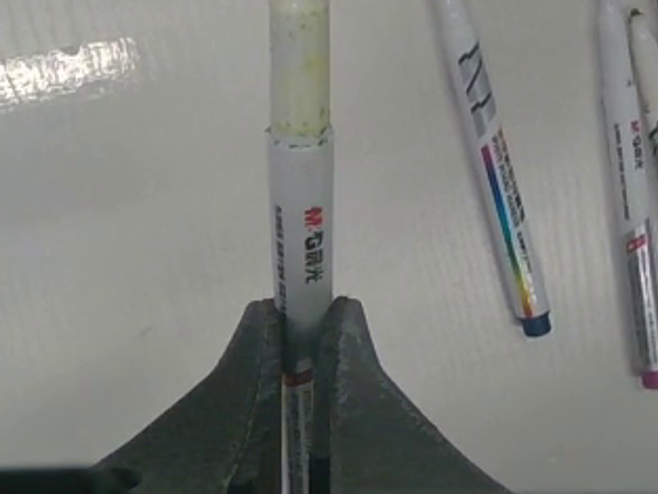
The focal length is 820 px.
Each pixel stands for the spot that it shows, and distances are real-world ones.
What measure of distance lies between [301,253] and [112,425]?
0.501ft

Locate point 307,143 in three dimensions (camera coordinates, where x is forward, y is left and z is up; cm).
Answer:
(12.0, 0.3, 1.5)

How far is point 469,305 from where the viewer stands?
0.26 meters

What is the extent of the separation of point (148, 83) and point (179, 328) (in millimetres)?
75

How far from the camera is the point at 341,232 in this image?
0.25m

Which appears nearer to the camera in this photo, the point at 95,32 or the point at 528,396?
the point at 95,32

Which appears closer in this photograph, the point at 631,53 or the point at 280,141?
the point at 280,141

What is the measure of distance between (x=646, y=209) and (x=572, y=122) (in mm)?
35

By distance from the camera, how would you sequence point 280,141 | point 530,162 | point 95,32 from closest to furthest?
1. point 280,141
2. point 95,32
3. point 530,162

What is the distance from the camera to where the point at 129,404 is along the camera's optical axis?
25.9 cm

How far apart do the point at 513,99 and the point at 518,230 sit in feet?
0.13

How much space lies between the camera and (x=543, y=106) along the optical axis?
0.808 feet

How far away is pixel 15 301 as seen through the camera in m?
0.25

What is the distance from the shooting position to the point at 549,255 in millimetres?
259

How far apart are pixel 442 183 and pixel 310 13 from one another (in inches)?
5.84

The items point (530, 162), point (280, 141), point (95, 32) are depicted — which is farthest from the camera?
point (530, 162)

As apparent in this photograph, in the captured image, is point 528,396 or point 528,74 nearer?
point 528,74

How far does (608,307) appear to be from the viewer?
26.5 cm

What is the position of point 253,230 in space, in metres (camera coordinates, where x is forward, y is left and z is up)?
(0.248, 0.023, 0.005)

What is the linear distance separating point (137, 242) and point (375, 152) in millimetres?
76

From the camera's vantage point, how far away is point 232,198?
0.804ft

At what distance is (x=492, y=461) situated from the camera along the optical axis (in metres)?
0.28

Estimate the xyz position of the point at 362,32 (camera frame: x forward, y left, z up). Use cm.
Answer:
(23.6, -1.0, 6.3)
